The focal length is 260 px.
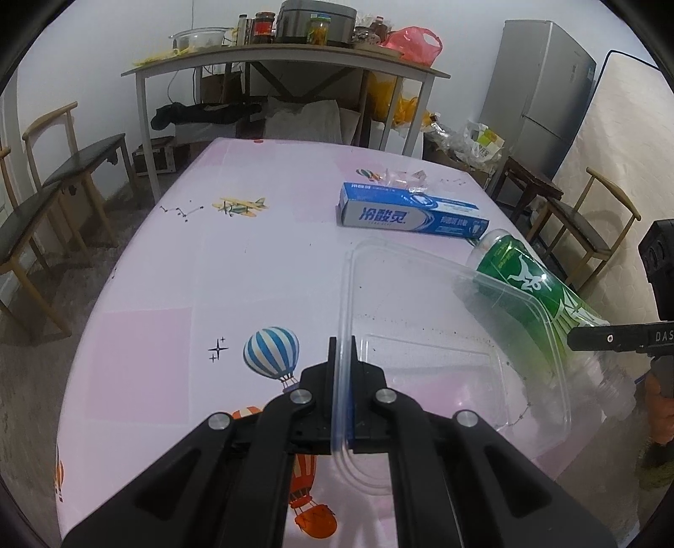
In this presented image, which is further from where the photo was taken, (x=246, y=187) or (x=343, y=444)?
(x=246, y=187)

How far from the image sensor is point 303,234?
0.283 m

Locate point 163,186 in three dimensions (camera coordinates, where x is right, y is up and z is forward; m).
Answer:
(-1.008, 0.561, 1.172)

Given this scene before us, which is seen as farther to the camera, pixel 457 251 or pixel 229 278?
pixel 457 251

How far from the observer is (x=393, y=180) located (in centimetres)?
42.2

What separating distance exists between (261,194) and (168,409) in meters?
0.285

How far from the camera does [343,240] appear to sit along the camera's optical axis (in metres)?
0.287

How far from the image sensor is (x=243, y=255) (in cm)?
24.5

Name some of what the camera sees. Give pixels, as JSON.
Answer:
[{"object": "clear plastic container", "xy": [442, 329]}]

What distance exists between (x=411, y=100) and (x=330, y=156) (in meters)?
1.412

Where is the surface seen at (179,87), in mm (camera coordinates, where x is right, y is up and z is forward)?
(-931, 1149, 978)

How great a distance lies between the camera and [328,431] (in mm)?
71

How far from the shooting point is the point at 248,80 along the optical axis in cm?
132.4

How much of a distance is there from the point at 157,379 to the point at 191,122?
3.800 feet

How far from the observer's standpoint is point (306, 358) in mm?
185

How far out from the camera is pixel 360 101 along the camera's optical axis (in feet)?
4.172

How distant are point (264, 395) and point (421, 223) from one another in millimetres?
263

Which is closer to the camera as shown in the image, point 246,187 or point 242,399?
point 242,399
